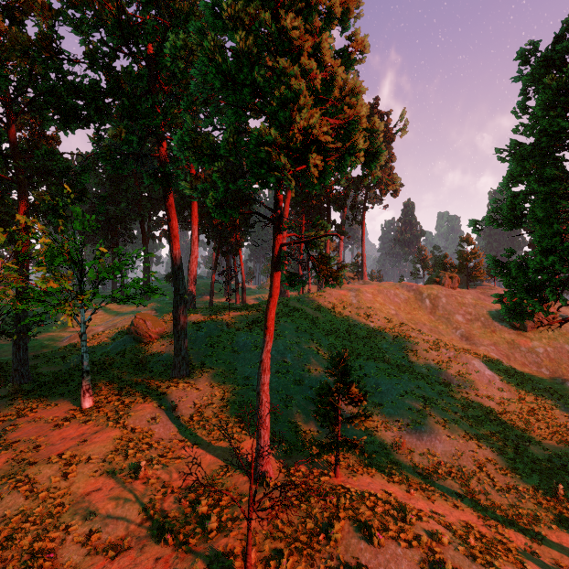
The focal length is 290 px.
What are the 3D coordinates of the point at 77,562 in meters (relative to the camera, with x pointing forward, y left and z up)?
(9.03, 6.48, -8.69)

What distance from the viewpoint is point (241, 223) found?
42987 millimetres

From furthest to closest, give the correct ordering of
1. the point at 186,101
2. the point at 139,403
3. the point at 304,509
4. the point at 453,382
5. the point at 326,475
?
1. the point at 453,382
2. the point at 139,403
3. the point at 326,475
4. the point at 186,101
5. the point at 304,509

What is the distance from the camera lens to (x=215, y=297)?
62505 millimetres

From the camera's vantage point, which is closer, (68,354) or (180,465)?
(180,465)

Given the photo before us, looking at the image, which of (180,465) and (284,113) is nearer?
(284,113)

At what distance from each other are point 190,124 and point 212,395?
15.8 metres

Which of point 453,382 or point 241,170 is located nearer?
point 453,382

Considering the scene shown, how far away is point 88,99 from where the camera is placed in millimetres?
21510

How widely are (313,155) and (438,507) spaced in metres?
17.9

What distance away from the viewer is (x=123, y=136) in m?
14.1

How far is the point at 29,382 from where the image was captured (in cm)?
2163

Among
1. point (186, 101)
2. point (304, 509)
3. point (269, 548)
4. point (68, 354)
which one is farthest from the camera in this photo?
point (68, 354)

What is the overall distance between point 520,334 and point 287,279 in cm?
3673

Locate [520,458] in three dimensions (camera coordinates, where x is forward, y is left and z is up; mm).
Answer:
(19505, -15699, -11627)

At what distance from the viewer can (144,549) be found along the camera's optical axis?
9348 mm

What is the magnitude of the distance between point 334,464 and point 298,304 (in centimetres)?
2104

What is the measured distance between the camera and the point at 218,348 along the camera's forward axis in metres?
24.0

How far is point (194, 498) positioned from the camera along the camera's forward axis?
37.8 feet

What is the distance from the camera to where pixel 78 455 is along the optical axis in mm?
12750

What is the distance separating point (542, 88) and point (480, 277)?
4715 centimetres

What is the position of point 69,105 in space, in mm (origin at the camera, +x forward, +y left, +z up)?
(20965, 15349, 12781)

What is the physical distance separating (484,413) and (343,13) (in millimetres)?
27944
